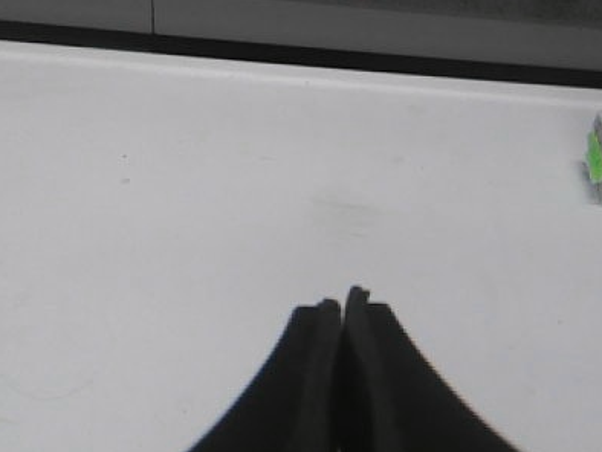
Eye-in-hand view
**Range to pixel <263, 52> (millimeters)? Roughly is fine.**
~519 mm

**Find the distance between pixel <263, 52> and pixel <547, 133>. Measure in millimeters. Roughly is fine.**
~202 mm

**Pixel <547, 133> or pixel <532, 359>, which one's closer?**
Pixel <532, 359>

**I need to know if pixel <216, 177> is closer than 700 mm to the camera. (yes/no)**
Yes

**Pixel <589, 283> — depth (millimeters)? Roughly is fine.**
~414 mm

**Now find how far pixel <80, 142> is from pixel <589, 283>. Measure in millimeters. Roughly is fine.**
~303 mm

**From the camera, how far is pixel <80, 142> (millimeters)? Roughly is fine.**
~447 mm

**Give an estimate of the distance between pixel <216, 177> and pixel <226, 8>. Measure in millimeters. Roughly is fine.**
~120 mm

